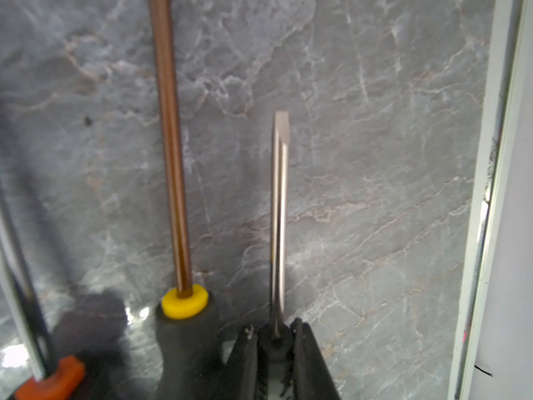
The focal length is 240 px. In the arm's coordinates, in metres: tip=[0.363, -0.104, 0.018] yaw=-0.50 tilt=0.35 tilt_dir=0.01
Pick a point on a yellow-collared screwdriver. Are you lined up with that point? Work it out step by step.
Yellow-collared screwdriver: at (184, 301)
Going straight down, the gripper lands at: (267, 327)
Offset right in the image ≈ -0.030 m
Offset up in the image ≈ 0.027 m
Image right, in the arm's axes = (cos(yaw), sin(yaw)) = (cos(-0.50), sin(-0.50)) = (0.878, -0.479)
Image up, in the arm's axes = (-sin(yaw), cos(yaw)) = (0.479, 0.878)
Move = offset right × image right + offset up × image up = -0.030 × (0.878, -0.479) + 0.027 × (0.479, 0.878) = (-0.013, 0.038) m
Target = tip + move = (0.363, -0.104) + (-0.013, 0.038) = (0.350, -0.066) m
Distance to move = √((-0.013)² + 0.038²) = 0.040 m
Lined up (within 0.02 m)? 0.040 ≥ 0.02, so no
